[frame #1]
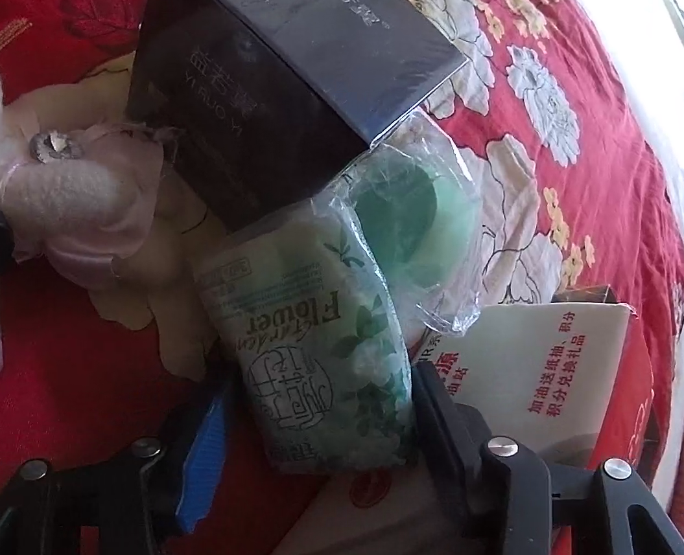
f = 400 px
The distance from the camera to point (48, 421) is 4 inches.
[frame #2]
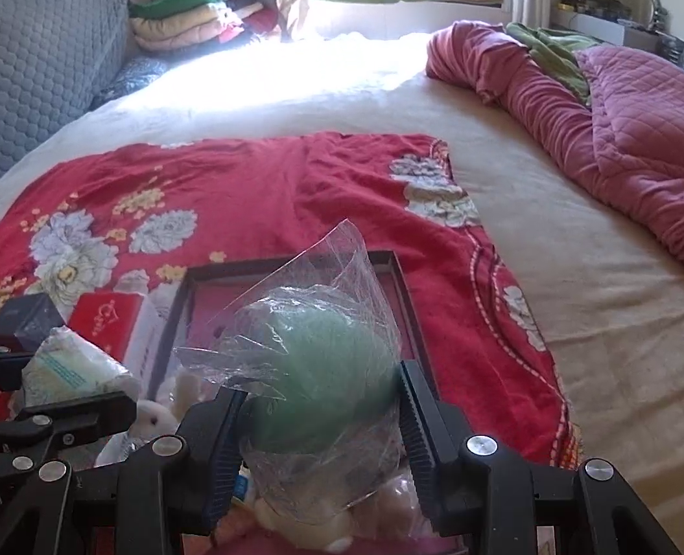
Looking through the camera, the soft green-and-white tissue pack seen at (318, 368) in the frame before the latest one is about 4 inches away.
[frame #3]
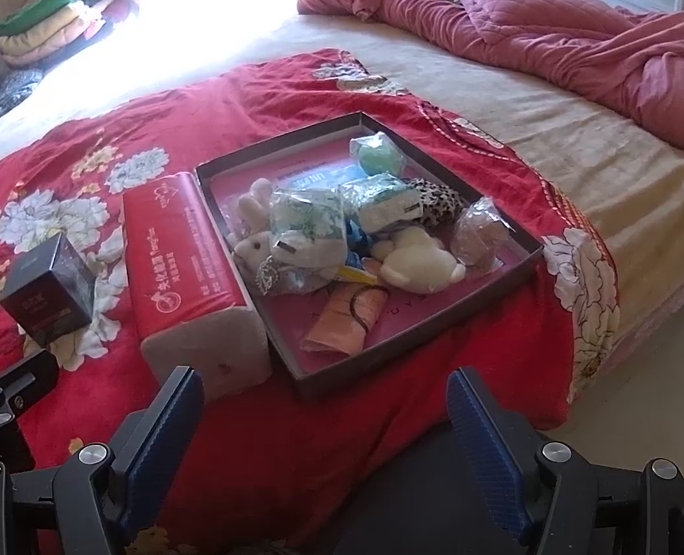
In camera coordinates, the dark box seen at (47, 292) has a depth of 12 inches.
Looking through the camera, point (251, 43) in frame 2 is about 69 inches away.
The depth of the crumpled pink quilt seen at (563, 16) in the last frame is 24 inches.
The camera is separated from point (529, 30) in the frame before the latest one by 38 inches.
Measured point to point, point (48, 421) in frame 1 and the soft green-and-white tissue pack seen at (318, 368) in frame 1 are 3 inches apart.
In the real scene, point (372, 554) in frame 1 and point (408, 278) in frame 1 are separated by 3 inches, point to point.
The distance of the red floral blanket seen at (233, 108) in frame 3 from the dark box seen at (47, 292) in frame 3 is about 17 inches.
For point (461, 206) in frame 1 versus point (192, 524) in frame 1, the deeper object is point (461, 206) in frame 1.
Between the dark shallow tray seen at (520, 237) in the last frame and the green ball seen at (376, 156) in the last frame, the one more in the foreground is the dark shallow tray.
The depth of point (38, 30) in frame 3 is 47 inches.
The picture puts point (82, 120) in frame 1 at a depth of 4 inches.
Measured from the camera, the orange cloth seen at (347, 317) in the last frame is 11 inches away.
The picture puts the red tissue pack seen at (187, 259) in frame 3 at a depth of 10 inches.
